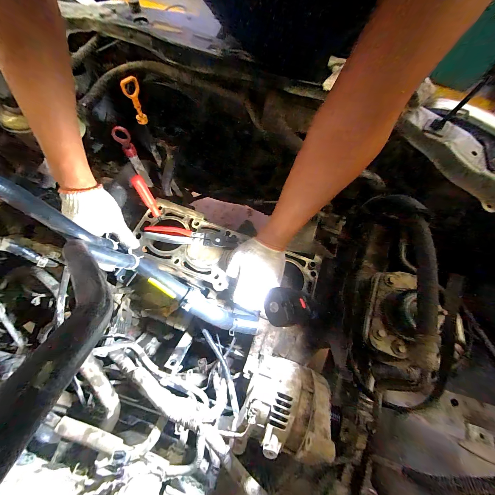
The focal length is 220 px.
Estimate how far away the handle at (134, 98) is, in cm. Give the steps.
Edge pixels: (128, 76), (140, 125)
Real span across the view ≈ 9.5 cm
Span in pixels = √((140 - 128)² + (125 - 76)²) = 50 px
Distance from the camera = focal length × real span / span in pixels = 220 × 9.5 / 50 = 41.8 cm
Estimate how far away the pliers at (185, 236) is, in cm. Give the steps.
Edge pixels: (143, 231), (239, 242)
Real span across the view ≈ 21.7 cm
Span in pixels = √((239 - 143)² + (242 - 231)²) = 97 px
Distance from the camera = focal length × real span / span in pixels = 220 × 21.7 / 97 = 49.2 cm
